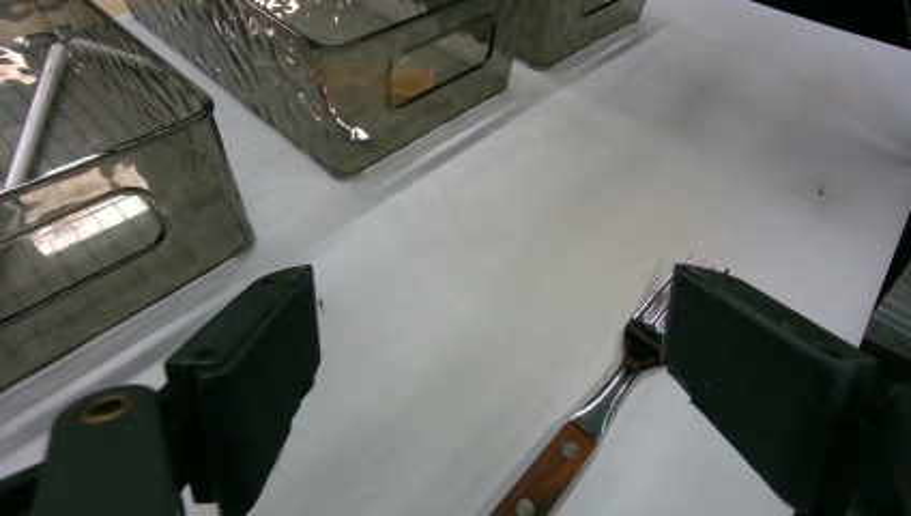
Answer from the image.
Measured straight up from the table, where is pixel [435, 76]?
3.3 cm
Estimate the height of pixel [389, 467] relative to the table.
0.0 cm
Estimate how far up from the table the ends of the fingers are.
8.7 cm
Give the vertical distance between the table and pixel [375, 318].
0.0 cm
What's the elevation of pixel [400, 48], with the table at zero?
6.5 cm
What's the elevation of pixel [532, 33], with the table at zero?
2.4 cm
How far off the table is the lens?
18.0 cm
